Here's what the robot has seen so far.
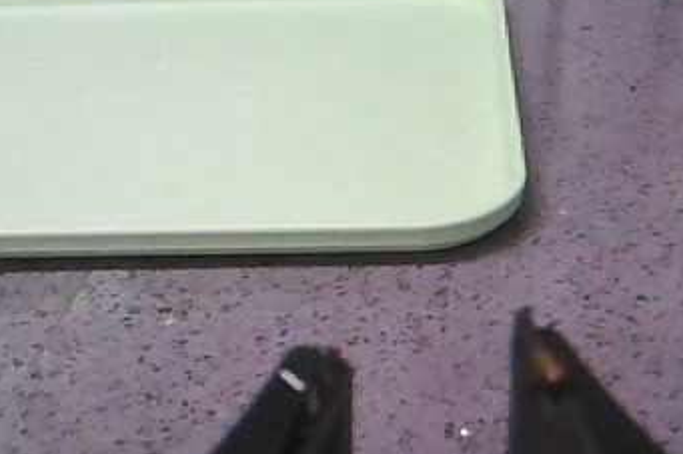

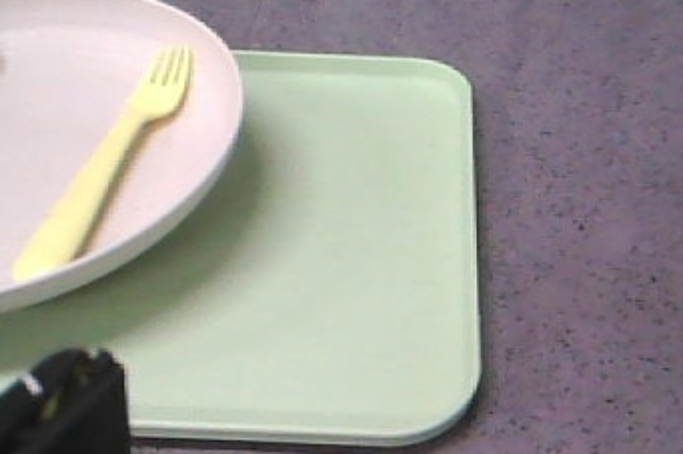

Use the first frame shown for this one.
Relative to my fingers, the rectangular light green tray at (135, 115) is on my left.
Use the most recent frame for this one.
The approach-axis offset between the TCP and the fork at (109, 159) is 351 mm.
